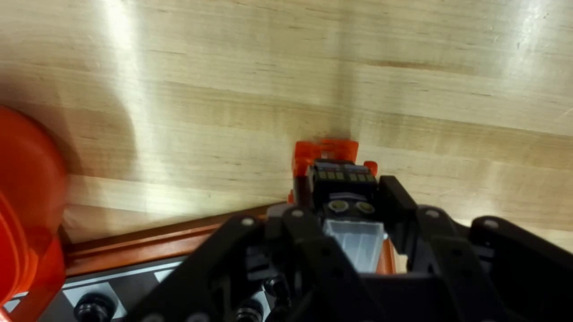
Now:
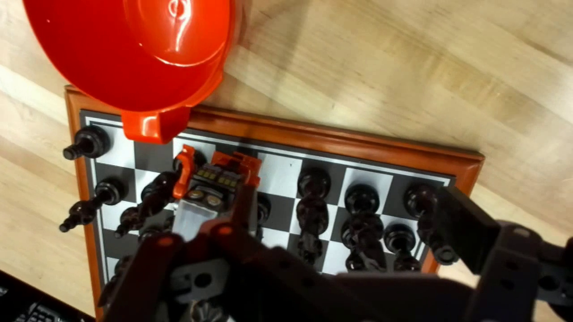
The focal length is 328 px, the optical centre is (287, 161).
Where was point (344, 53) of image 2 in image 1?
[191, 143]
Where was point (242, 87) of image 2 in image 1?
[109, 212]
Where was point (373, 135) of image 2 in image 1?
[264, 208]
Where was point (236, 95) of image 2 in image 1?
[107, 221]
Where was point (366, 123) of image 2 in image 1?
[252, 198]
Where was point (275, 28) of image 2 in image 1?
[107, 147]
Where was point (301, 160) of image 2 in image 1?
hidden
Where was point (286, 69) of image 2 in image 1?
[142, 180]
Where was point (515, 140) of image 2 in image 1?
[410, 158]
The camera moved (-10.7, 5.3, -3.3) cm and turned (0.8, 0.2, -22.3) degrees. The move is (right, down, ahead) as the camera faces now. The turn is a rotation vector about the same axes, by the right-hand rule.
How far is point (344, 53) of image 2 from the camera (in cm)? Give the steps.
Match in image 1: (191, 143)
Lens distortion: small
With the camera's turn undone = (191, 143) rotated by (-0.8, -0.2, 22.3) degrees = (203, 112)
Parallax in x = 203 - 344 = -141 px
Pixels from centre = 203 - 287 = -84 px
Depth = (focal length * move right - pixels from centre * move ahead) / parallax = (328 * (-10.7) - (-84) * (-3.3)) / (-141) = (-3509.6 - 277.2) / (-141) = -3786.8 / (-141) = 26.9 cm
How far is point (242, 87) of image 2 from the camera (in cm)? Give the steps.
Match in image 1: (109, 212)
Lens distortion: small
With the camera's turn undone = (109, 212) rotated by (-0.8, -0.2, 22.3) degrees = (100, 145)
Parallax in x = 100 - 242 = -142 px
Pixels from centre = 100 - 287 = -187 px
Depth = (focal length * move right - pixels from centre * move ahead) / parallax = (328 * (-10.7) - (-187) * (-3.3)) / (-142) = (-3509.6 - 617.1) / (-142) = -4126.7 / (-142) = 29.1 cm
